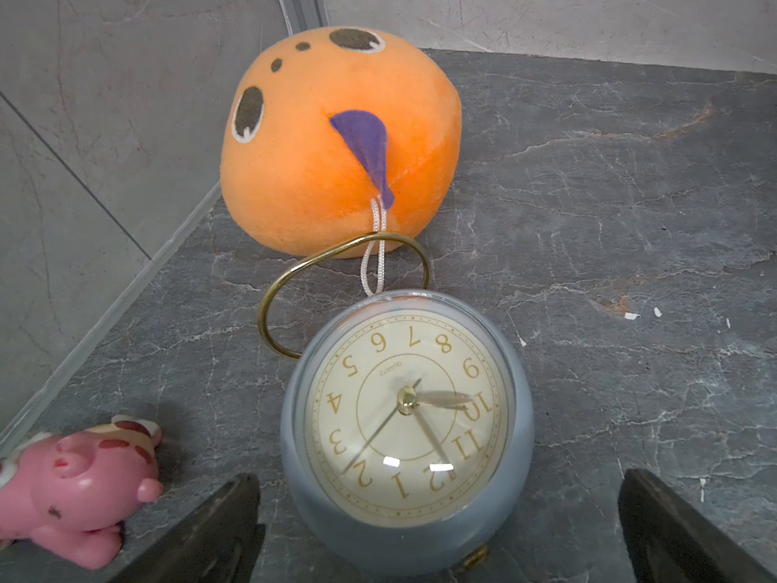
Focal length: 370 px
I want to know how far the orange plush is from the camera. Round it.
Answer: The camera is 14 centimetres from the orange plush.
Where's the clock relative to the claw, left or right?
Answer: Left, no doubt.
In this wrist-cam shot, is the pink toy right of the fingers? Yes or no?
Answer: No.
Must the jaws be moved left so they line up with the orange plush? Yes or no?
Answer: Yes.
Work out how far the clock is from the camera's viewpoint. Round it.
Answer: Approximately 12 centimetres.
